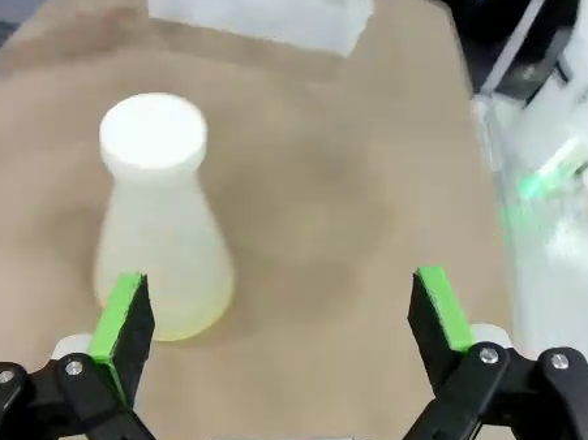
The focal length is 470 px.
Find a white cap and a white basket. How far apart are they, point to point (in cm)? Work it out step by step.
White cap: pixel (151, 134), depth ~ 21.9 cm
White basket: pixel (312, 11), depth ~ 54.4 cm
Gap across the image ~ 18.6 cm
Depth gap = 54.4 - 21.9 = 32.5 cm
Total distance = sqrt(gap across the image**2 + depth gap**2) = sqrt(18.6**2 + 32.5**2) = 37.4 cm
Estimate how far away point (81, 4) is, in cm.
57.6
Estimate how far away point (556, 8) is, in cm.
188.8
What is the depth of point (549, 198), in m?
0.669
